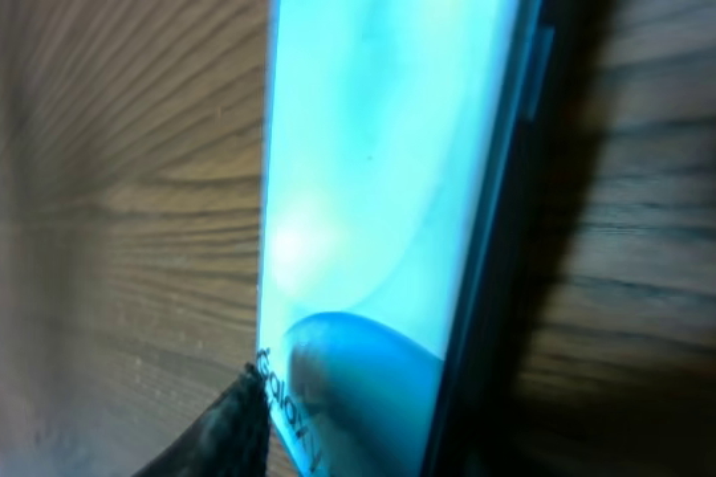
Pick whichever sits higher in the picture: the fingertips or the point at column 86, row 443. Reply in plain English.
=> In the picture, the fingertips appear higher than the point at column 86, row 443.
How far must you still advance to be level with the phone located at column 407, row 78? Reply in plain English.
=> Counting only the direction the gripper points, the phone located at column 407, row 78 is ahead of the jaw tips by 0.8 centimeters.
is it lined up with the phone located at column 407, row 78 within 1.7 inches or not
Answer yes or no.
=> no
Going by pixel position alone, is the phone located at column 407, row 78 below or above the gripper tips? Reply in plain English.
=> The phone located at column 407, row 78 appears above the gripper tips in the image.
